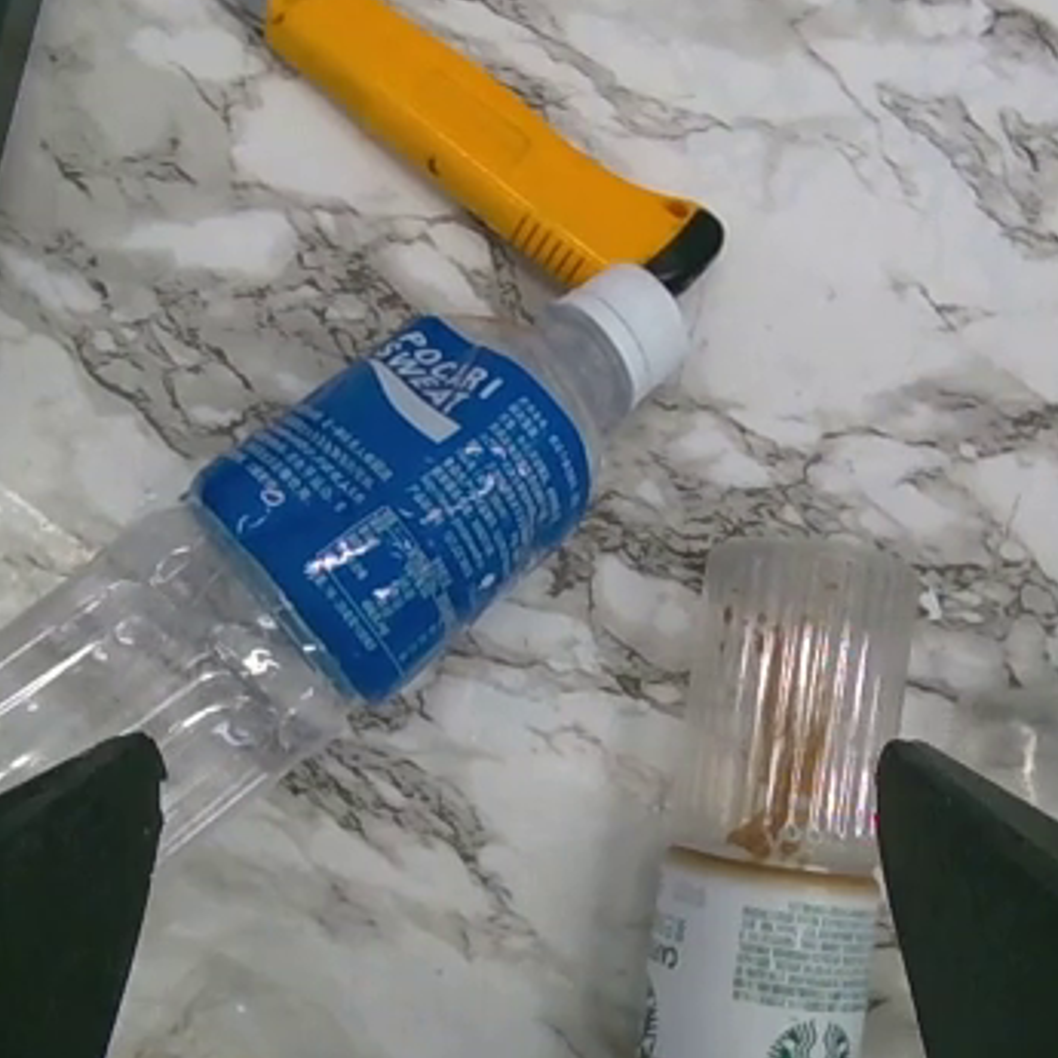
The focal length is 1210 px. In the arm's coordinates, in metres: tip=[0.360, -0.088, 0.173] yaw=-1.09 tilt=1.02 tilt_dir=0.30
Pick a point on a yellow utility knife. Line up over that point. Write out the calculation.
Yellow utility knife: at (409, 87)
Going straight down, the gripper lands at: (370, 762)
Error right in the picture: about 0.004 m
Error up in the picture: about 0.166 m
Picture right, in the arm's axes = (cos(yaw), sin(yaw)) = (cos(-1.09), sin(-1.09)) = (0.462, -0.887)
Picture up, in the arm's axes = (-sin(yaw), cos(yaw)) = (0.887, 0.462)
Move = error right * picture right + error up * picture up = 0.004 * (0.462, -0.887) + 0.166 * (0.887, 0.462) = (0.149, 0.073) m
Target = tip + move = (0.360, -0.088) + (0.149, 0.073) = (0.509, -0.015) m
Length of the move = sqrt(0.149^2 + 0.073^2) = 0.166 m
Lined up to begin with (within 0.02 m)? 0.166 >= 0.02, so no
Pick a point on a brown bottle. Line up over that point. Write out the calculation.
Brown bottle: at (762, 952)
Going straight down, the gripper lands at: (370, 762)
Error right in the picture: about 0.082 m
Error up in the picture: about -0.043 m
Picture right, in the arm's axes = (cos(yaw), sin(yaw)) = (cos(-1.09), sin(-1.09)) = (0.462, -0.887)
Picture up, in the arm's axes = (-sin(yaw), cos(yaw)) = (0.887, 0.462)
Move = error right * picture right + error up * picture up = 0.082 * (0.462, -0.887) + (-0.043) * (0.887, 0.462) = (0.000, -0.093) m
Target = tip + move = (0.360, -0.088) + (0.000, -0.093) = (0.360, -0.181) m
Length of the move = sqrt(0.000^2 + (-0.093)^2) = 0.093 m
Lined up to begin with (within 0.02 m)? 0.093 >= 0.02, so no
